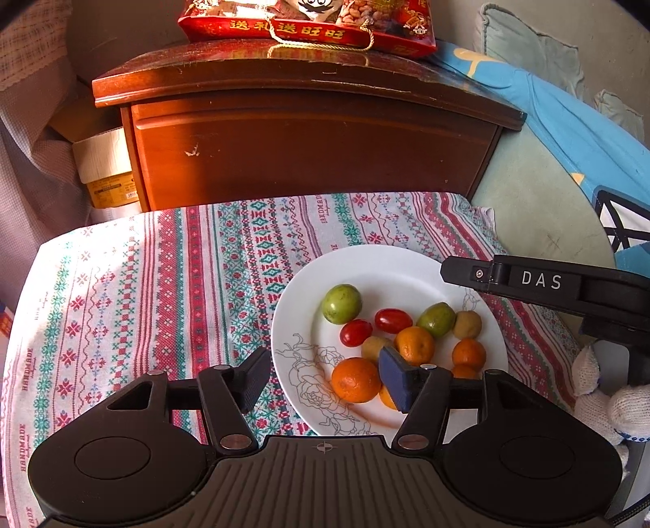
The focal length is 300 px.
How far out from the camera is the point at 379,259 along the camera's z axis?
0.290 m

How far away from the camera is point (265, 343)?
8.95 inches

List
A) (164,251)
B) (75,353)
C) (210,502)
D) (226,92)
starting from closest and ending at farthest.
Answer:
(210,502) < (75,353) < (226,92) < (164,251)

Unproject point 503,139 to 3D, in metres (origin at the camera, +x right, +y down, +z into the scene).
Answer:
(0.252, -0.200, 0.343)

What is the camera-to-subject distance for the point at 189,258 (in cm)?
26.9

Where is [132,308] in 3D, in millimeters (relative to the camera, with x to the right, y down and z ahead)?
(-169, 24, 225)

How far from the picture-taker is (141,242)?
0.265m

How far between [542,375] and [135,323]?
14.78 inches

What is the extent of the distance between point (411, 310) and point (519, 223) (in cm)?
22.5

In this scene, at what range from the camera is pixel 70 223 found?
0.371 metres

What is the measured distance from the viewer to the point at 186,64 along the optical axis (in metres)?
0.187

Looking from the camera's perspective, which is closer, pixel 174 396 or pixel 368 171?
pixel 174 396

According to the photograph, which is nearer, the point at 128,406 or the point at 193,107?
the point at 128,406

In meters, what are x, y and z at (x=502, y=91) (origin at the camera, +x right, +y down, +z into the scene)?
(0.254, -0.273, 0.319)

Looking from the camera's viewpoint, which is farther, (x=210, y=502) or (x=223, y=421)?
(x=223, y=421)

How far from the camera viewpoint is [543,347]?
0.251 metres

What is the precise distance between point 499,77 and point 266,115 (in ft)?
1.128

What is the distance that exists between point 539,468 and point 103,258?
0.345 metres

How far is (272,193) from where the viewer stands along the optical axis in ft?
1.093

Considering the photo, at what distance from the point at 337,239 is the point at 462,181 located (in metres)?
0.220

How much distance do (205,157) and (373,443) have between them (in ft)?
0.995

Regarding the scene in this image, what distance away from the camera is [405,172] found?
35.3 cm

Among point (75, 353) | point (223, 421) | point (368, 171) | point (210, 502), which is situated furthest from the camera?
point (368, 171)
